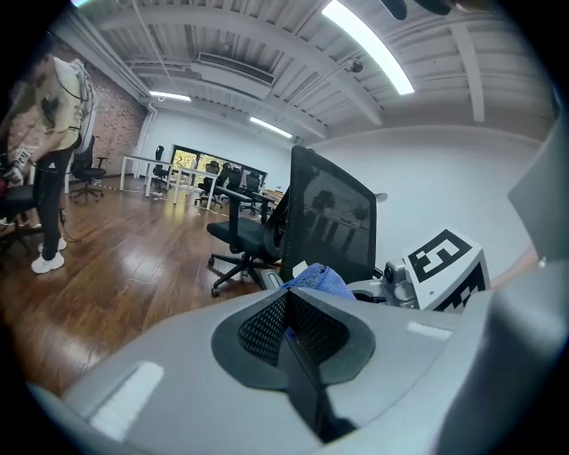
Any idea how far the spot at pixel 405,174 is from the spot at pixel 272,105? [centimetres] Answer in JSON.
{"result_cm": 303.4}
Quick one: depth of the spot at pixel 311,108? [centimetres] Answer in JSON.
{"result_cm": 260.1}
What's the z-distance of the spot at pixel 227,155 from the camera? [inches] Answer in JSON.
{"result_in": 156.5}
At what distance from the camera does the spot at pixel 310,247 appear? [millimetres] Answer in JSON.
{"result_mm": 336}
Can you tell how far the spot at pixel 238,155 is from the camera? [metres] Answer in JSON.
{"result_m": 4.099}
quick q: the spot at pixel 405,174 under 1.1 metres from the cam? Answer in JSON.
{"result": false}
